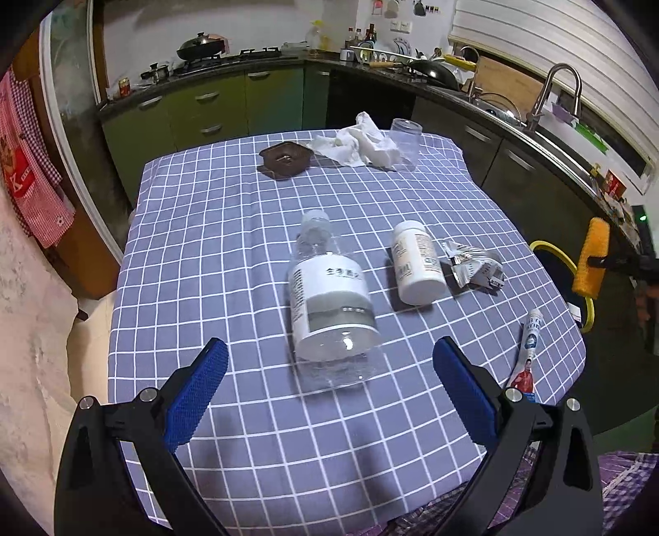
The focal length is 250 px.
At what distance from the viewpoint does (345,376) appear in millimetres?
194

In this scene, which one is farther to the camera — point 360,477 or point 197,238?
point 197,238

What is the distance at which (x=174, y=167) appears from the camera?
35.4 centimetres

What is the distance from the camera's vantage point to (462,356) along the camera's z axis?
87 millimetres

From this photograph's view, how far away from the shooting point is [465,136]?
72.2cm

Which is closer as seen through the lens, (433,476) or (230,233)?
(433,476)

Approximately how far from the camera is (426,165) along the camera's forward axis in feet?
1.429

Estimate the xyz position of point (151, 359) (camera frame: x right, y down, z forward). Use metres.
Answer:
(-0.163, 0.082, 0.186)

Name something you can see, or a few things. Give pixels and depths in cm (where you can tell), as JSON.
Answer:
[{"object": "white tissue", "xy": [363, 142], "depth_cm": 39.7}, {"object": "crumpled wrapper", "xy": [474, 268], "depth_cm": 23.7}, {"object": "clear cup", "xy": [406, 142]}, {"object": "orange foam net", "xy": [594, 237]}, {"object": "blue checked cloth", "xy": [206, 248], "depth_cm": 27.1}, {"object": "white pill bottle", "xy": [416, 264], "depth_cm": 22.0}]

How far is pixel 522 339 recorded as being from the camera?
214mm

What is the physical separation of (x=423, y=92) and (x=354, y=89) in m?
0.422

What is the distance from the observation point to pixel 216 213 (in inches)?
12.08

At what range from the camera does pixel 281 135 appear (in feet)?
1.362

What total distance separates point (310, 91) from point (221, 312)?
5.152 ft

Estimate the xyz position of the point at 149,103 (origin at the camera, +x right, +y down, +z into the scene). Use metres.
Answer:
(-0.924, -0.879, 0.858)

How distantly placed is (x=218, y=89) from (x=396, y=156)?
1.278 m

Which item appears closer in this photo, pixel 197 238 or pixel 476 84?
pixel 197 238

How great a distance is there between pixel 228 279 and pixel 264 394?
0.403 feet
